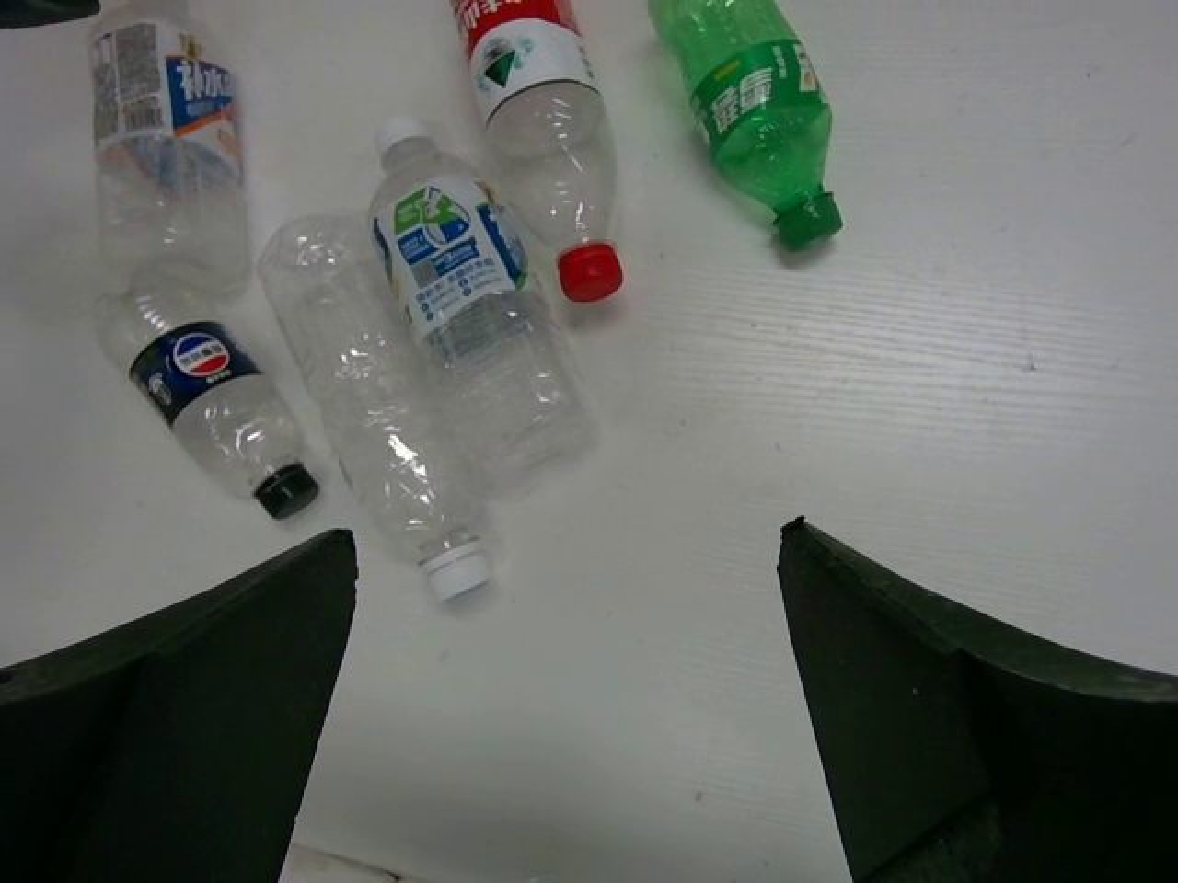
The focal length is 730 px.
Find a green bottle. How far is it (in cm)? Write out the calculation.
Pixel: (755, 102)
Edges: (705, 133), (820, 83)
Size in pixels = sqrt((820 - 705)^2 + (133 - 83)^2) = 125 px
True size: about 5.9 cm
Depth = focal length * true size / size in pixels = 730 * 5.9 / 125 = 34.5 cm
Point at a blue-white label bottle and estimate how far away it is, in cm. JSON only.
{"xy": [461, 276], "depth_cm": 34.3}
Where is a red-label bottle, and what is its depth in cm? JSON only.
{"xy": [534, 92], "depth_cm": 35.4}
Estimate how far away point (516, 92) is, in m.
0.356
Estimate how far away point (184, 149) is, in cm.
40.1
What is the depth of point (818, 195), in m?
0.355
